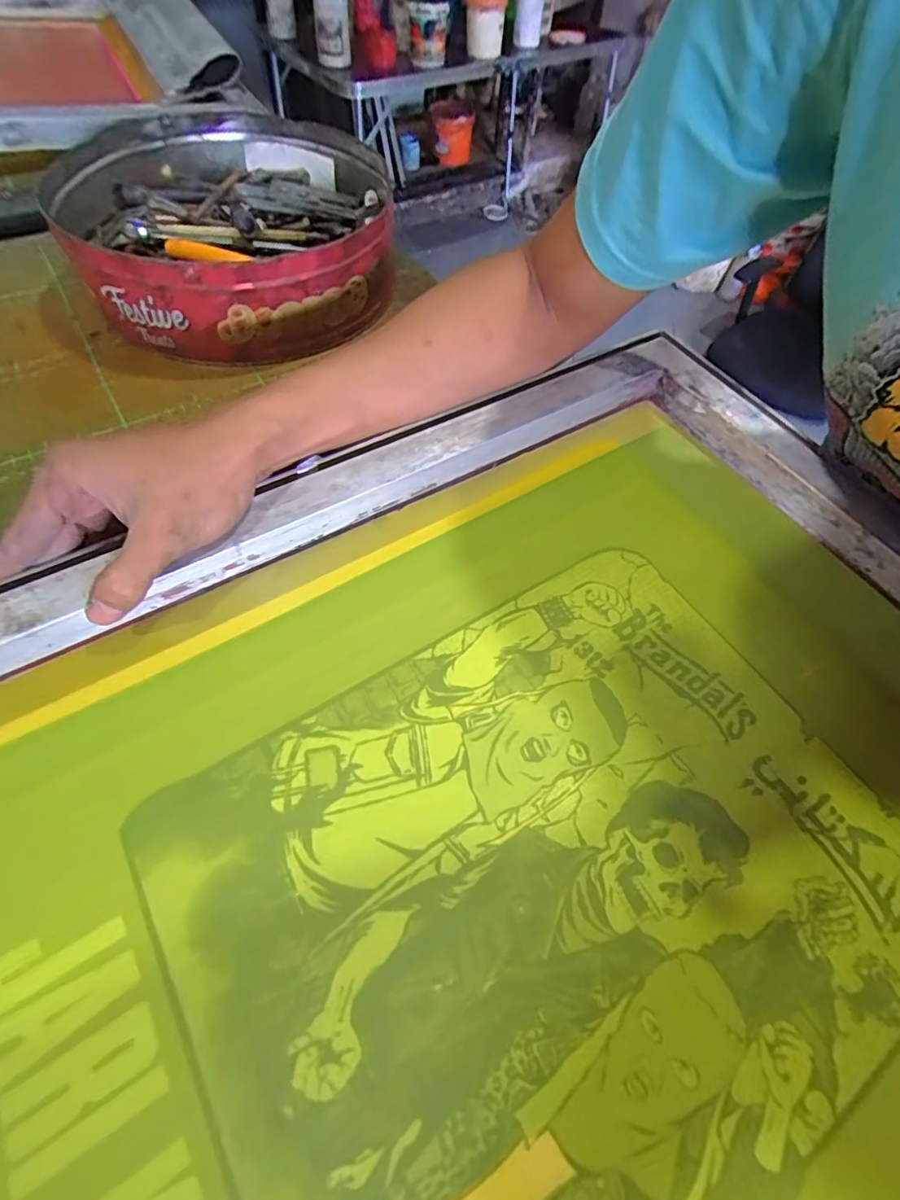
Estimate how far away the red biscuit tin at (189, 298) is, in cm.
42.4
